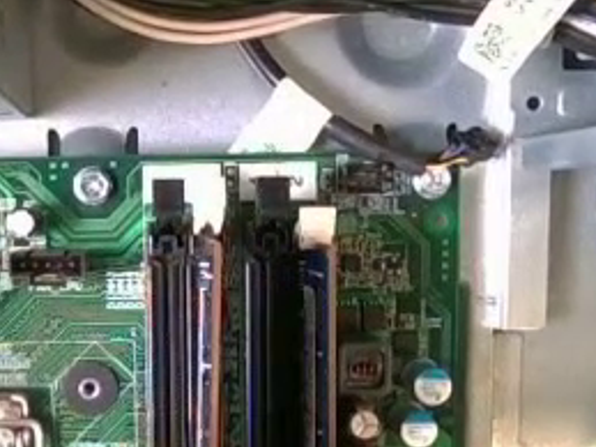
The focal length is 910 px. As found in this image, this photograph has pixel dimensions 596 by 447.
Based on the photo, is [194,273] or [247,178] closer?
[194,273]

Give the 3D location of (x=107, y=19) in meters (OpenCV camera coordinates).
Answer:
(-0.038, -0.041, 0.181)

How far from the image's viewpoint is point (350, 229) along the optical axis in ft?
0.659

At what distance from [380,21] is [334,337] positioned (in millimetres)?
75

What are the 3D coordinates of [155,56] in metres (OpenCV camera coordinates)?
(-0.031, -0.037, 0.201)

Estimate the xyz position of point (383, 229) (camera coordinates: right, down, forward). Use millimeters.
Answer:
(18, 2, 202)

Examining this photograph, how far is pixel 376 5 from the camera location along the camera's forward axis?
19.8 centimetres

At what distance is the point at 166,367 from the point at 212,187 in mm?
36

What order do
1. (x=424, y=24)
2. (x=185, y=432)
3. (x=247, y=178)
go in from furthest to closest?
(x=424, y=24) > (x=247, y=178) > (x=185, y=432)

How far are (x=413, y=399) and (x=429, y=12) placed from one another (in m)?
0.080

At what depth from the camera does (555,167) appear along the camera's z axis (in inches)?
7.51

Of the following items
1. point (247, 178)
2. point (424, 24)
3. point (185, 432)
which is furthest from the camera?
point (424, 24)

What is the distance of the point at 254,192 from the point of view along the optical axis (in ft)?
0.603

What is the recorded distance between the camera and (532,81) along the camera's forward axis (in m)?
0.211

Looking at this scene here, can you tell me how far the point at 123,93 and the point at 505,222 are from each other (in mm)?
89

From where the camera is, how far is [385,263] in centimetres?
20.2

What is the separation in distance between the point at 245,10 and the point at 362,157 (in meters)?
0.039

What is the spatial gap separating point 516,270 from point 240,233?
0.071 meters

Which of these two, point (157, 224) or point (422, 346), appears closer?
point (157, 224)

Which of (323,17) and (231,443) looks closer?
(231,443)

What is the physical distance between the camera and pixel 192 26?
190 millimetres

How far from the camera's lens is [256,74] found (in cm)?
20.4

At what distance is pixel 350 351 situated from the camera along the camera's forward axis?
194 millimetres
